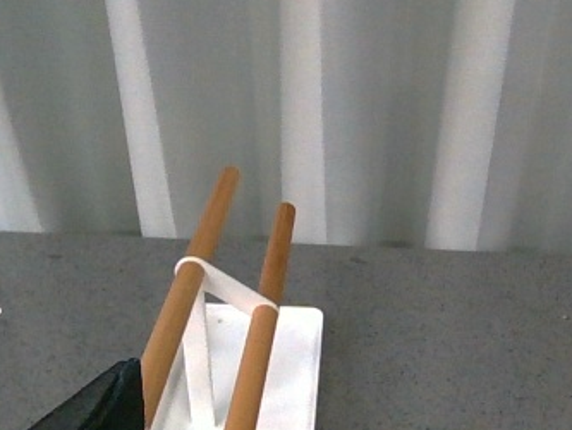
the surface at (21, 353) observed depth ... 54.6 centimetres
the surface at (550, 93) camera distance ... 61.7 centimetres
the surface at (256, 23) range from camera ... 61.9 centimetres
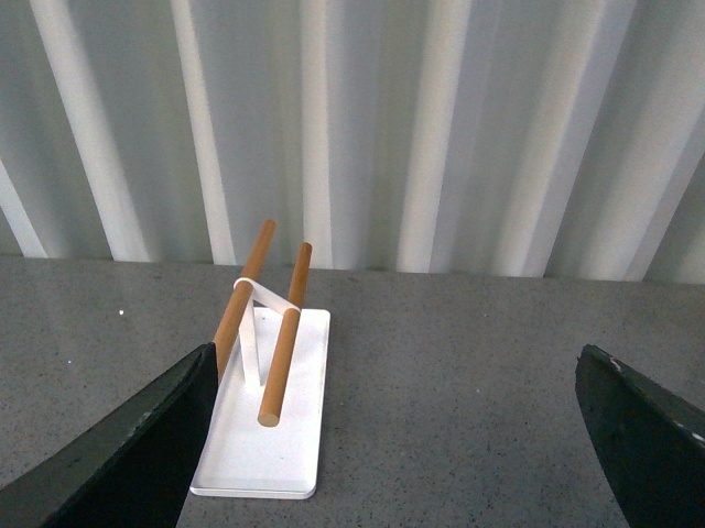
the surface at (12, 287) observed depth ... 60.9 centimetres
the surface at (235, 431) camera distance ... 41.8 centimetres
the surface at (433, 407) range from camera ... 45.6 centimetres
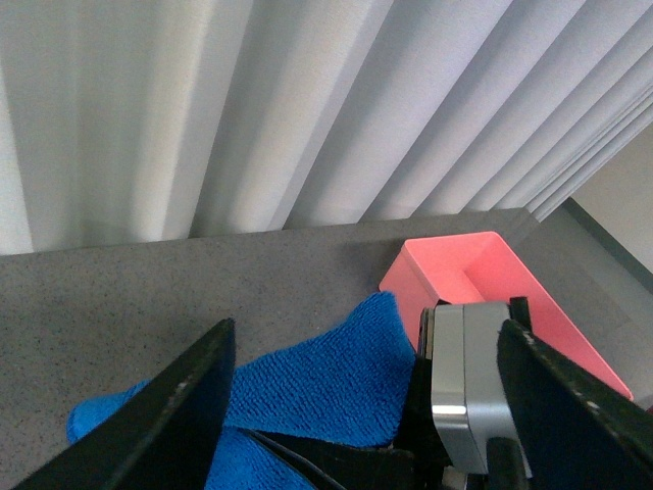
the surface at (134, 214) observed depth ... 55.0 centimetres
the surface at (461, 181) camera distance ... 83.0 centimetres
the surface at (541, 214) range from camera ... 111.0 centimetres
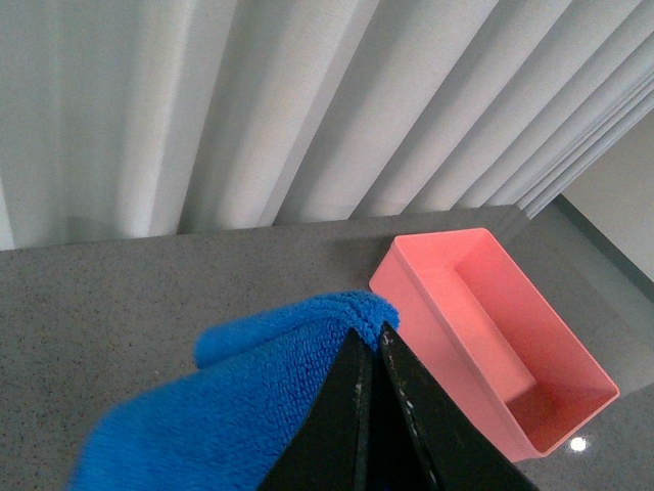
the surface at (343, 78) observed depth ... 53.7 centimetres
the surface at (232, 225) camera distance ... 63.8 centimetres
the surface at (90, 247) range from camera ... 50.8 centimetres
